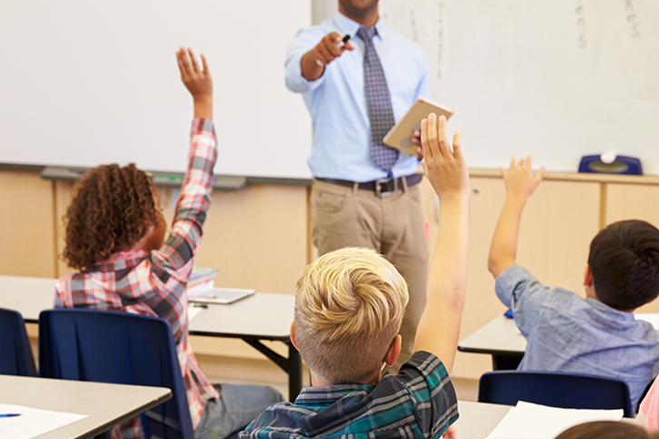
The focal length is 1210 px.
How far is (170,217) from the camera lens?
5742 millimetres

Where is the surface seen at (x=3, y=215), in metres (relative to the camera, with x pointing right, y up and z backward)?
(-1.60, 0.02, -6.04)

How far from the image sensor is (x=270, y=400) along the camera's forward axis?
3.40 metres

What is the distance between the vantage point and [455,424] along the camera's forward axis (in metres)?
2.45

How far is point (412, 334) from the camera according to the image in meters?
4.50

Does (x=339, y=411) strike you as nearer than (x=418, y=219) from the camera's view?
Yes

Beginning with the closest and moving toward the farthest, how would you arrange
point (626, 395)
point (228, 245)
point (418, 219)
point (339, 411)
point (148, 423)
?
point (339, 411), point (626, 395), point (148, 423), point (418, 219), point (228, 245)

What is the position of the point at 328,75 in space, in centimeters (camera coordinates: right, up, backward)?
(0, 54, -460)

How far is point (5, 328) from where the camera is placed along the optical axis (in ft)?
10.7

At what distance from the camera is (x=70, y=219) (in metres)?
3.21

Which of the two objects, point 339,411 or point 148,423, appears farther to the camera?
point 148,423

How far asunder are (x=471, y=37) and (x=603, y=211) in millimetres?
923

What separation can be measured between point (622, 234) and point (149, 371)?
1.23m

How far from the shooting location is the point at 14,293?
3.95 meters

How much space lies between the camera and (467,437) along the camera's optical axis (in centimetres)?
236

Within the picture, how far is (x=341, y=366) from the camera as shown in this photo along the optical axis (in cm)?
171

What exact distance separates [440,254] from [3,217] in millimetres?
4466

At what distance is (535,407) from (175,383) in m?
0.98

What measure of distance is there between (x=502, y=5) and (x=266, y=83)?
110 cm

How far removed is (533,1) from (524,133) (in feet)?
1.78

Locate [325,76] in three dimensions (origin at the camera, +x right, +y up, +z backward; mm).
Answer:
(-12, 535, -4602)

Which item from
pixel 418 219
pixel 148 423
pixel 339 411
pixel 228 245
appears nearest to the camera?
pixel 339 411
